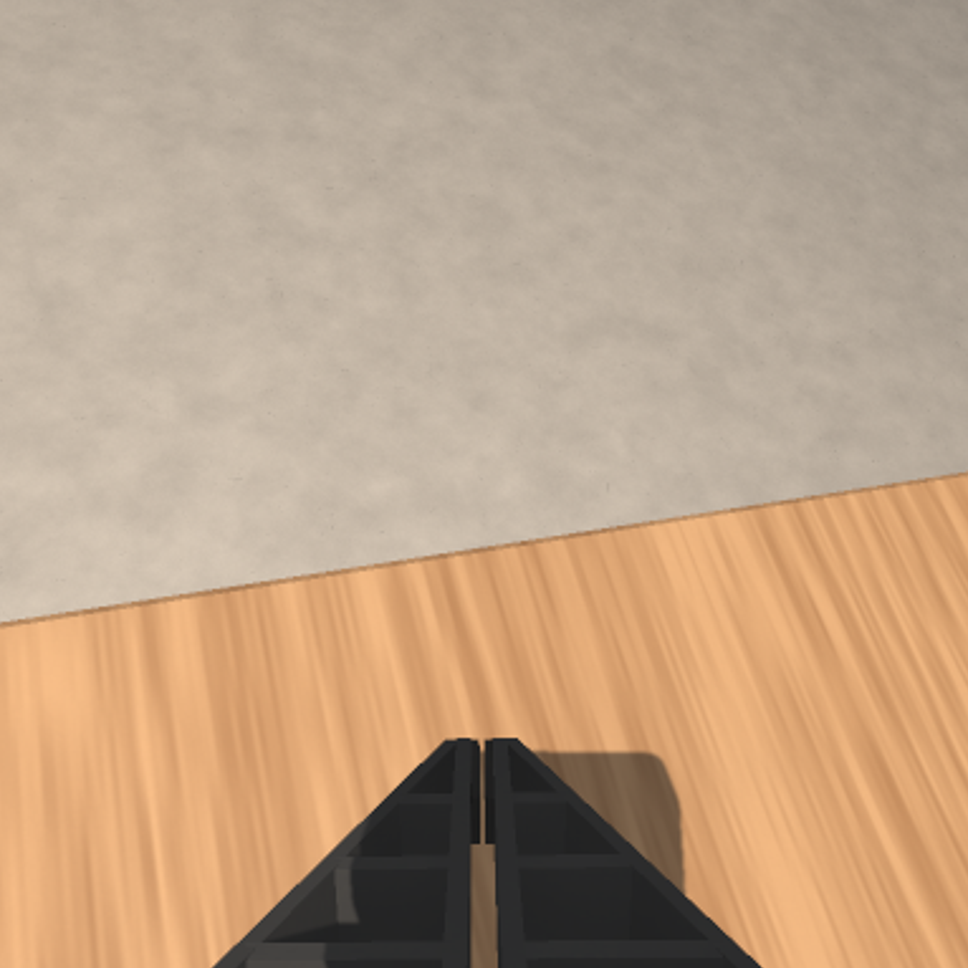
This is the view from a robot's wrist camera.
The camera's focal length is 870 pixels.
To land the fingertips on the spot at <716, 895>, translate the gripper 42 millimetres right, 37 millimetres down and 16 millimetres forward.
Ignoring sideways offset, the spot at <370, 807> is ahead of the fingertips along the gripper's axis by 17 millimetres.
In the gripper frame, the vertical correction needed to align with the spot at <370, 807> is 19 millimetres down.
